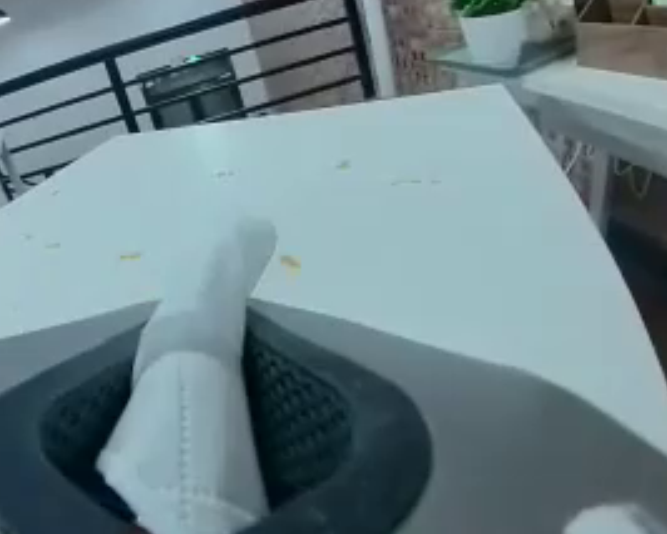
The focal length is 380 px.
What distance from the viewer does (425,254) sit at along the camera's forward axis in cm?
30.9

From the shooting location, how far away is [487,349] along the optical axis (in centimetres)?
24.0

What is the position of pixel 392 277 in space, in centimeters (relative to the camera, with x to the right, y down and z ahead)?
(4.3, 0.8, 29.7)

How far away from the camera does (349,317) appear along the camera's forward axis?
0.28m

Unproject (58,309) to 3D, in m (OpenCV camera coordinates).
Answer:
(-0.242, 0.059, 0.303)

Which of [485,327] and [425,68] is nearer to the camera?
[485,327]

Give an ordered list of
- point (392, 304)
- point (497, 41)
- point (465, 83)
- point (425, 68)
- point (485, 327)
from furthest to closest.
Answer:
1. point (425, 68)
2. point (465, 83)
3. point (497, 41)
4. point (392, 304)
5. point (485, 327)

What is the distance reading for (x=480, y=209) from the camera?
337 mm

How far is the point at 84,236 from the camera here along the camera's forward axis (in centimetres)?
40.1

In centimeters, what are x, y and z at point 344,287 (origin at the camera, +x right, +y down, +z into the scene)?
(0.8, 1.5, 29.7)

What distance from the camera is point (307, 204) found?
392 mm

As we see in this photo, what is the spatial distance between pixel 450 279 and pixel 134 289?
258mm

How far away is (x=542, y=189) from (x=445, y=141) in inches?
5.57

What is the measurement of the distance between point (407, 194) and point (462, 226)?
0.235ft

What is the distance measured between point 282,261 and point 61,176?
54.4cm

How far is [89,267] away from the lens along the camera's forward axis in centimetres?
35.1

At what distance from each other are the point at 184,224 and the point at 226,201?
0.188 feet

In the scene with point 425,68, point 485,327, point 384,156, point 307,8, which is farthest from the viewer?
point 307,8

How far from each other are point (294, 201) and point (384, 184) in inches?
3.74

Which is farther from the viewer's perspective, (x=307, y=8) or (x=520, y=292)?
(x=307, y=8)

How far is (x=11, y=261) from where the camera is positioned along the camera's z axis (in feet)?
1.21

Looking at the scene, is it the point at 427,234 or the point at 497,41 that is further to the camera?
the point at 497,41

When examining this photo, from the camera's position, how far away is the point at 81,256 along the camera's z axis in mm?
367
